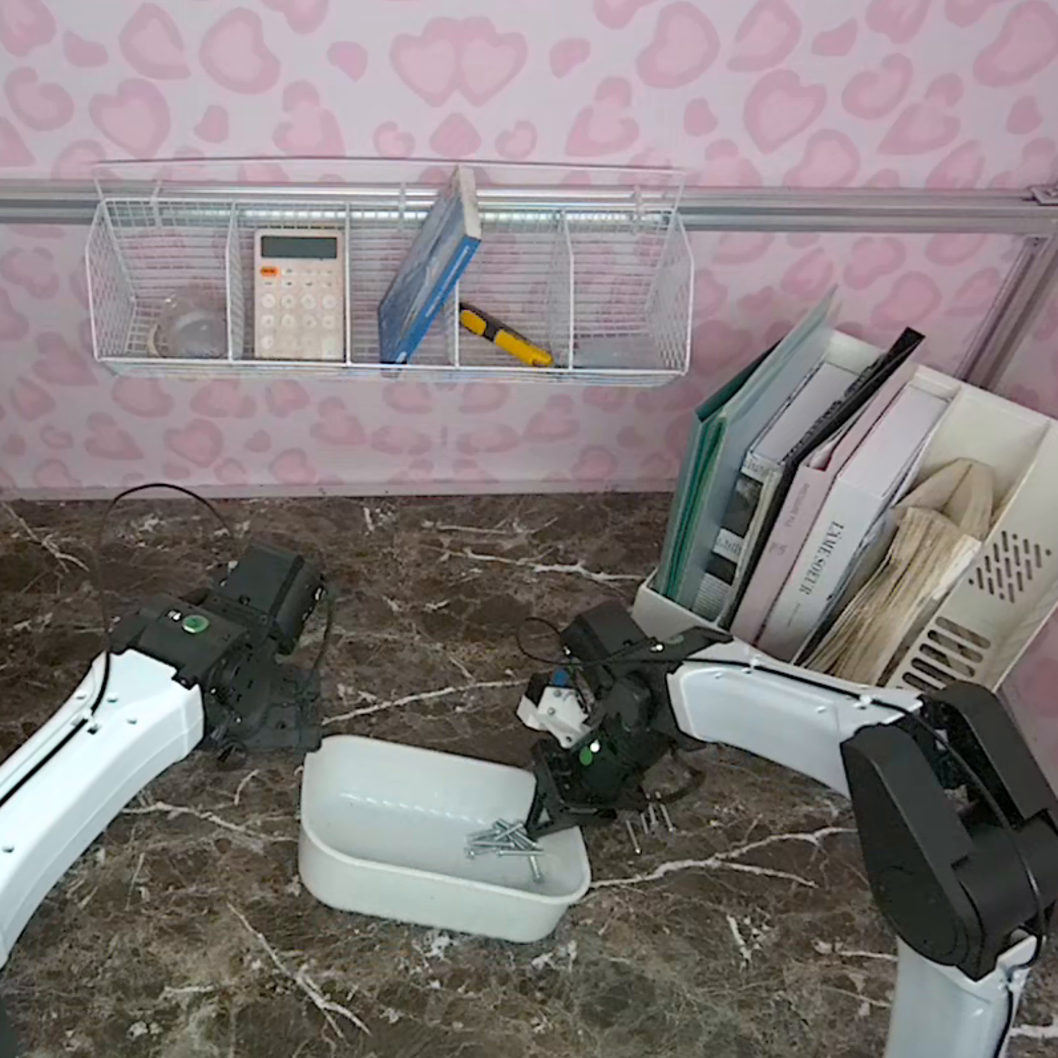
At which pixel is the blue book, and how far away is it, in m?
(441, 255), 0.890 m
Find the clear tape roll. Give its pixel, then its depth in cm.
(181, 327), 95.4 cm
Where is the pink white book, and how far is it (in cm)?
(846, 497), 87.9 cm
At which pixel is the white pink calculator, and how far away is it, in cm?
(299, 273), 96.4 cm
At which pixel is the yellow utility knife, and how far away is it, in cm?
(469, 317), 100.4 cm
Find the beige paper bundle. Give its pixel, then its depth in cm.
(952, 512), 99.3 cm
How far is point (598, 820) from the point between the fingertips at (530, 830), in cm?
8.5
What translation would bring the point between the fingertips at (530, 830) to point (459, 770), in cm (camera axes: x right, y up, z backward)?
-6.7, 5.7, 0.8
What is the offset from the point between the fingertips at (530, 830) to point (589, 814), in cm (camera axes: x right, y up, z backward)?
4.0, 3.3, 7.5
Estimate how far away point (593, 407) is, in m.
1.183
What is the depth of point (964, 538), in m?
0.885
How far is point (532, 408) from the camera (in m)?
1.189
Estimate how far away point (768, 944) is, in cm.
87.8
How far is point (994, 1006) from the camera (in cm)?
56.0
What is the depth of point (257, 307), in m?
0.974
